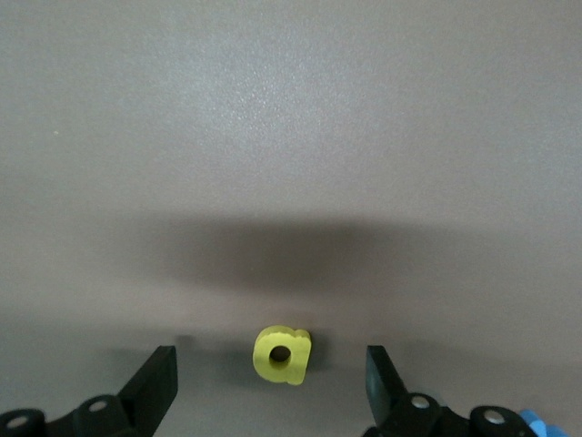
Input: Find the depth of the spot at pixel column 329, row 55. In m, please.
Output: Approximately 0.15m
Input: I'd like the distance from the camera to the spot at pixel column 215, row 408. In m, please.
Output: Approximately 0.17m
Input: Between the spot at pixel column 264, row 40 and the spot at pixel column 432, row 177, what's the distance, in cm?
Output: Approximately 9cm
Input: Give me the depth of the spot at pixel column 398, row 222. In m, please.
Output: Approximately 0.16m
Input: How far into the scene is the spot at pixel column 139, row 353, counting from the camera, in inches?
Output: Approximately 6in
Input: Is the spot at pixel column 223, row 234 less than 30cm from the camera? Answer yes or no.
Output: Yes
